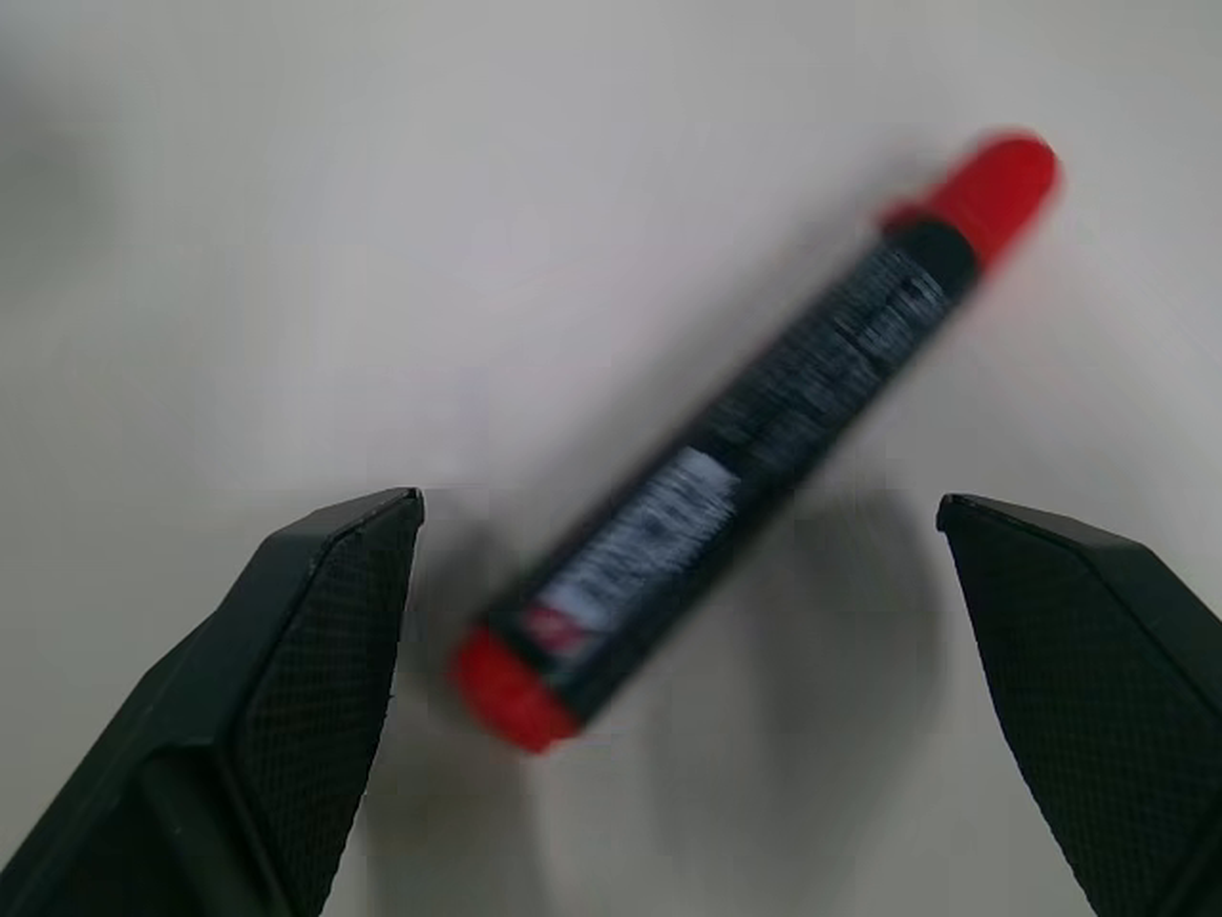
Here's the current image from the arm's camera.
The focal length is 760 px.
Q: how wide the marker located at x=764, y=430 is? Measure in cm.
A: Somewhere near 1.7 cm.
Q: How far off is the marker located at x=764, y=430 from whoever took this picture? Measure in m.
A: 0.099 m.
